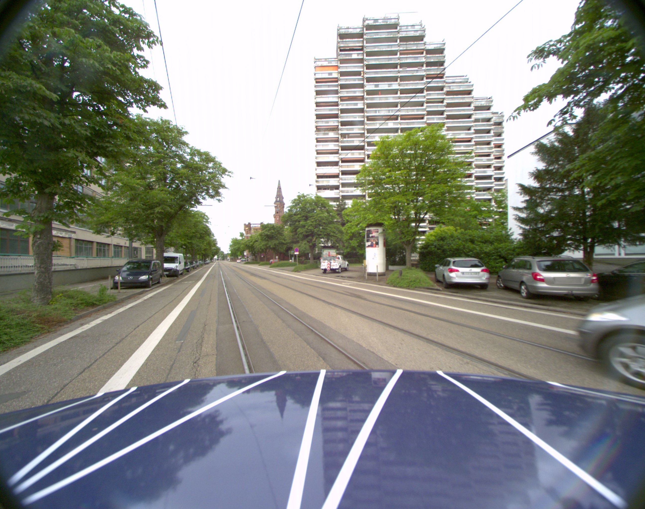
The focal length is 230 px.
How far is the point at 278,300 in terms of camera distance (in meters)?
9.09

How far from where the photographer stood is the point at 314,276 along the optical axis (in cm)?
2116

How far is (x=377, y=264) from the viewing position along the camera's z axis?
17.7 meters

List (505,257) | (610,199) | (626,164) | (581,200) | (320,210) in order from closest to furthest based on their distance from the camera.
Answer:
(626,164), (610,199), (581,200), (505,257), (320,210)

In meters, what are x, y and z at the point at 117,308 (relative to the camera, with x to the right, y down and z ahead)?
(-7.90, 1.95, 8.67)

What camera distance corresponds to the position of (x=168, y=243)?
28121 millimetres

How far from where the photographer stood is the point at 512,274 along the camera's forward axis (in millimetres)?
9049

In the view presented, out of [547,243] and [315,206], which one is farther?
[315,206]

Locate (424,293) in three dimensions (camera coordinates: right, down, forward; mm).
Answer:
(4725, 1687, 10599)

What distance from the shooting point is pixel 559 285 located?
717cm

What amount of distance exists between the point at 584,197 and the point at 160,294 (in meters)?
20.6

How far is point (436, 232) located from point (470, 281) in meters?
20.5

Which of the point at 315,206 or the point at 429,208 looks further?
the point at 315,206

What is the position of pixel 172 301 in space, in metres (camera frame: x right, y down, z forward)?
(-6.26, 1.86, 9.39)

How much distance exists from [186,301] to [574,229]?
17565 mm

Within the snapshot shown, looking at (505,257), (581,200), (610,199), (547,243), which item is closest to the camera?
(610,199)

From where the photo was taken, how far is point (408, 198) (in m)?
13.7

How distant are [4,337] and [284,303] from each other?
20.7 ft

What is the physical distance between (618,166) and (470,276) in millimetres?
5285

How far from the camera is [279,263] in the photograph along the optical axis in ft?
137

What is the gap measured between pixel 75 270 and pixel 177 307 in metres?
13.4

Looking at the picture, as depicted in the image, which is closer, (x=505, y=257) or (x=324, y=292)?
(x=324, y=292)

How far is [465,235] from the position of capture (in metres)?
19.4
